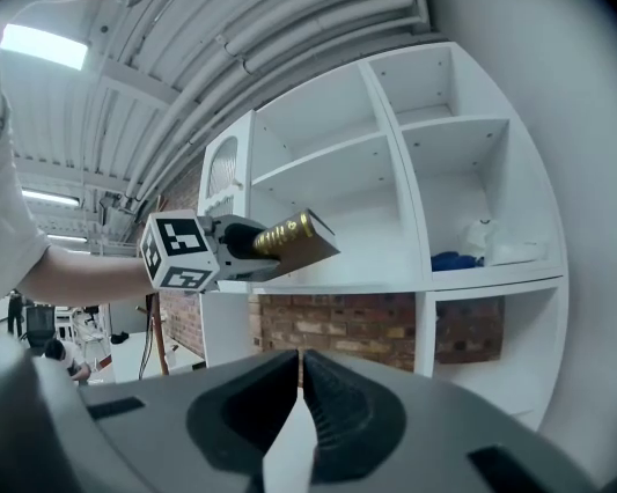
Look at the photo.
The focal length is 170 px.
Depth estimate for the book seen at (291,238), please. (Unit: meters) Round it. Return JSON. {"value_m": 0.26}
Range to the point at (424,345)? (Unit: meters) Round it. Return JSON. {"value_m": 0.26}
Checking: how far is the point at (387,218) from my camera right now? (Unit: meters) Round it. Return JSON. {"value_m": 0.53}
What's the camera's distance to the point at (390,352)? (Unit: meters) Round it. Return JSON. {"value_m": 0.52}
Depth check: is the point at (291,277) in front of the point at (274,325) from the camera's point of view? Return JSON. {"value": true}
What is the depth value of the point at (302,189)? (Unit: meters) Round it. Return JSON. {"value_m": 0.55}
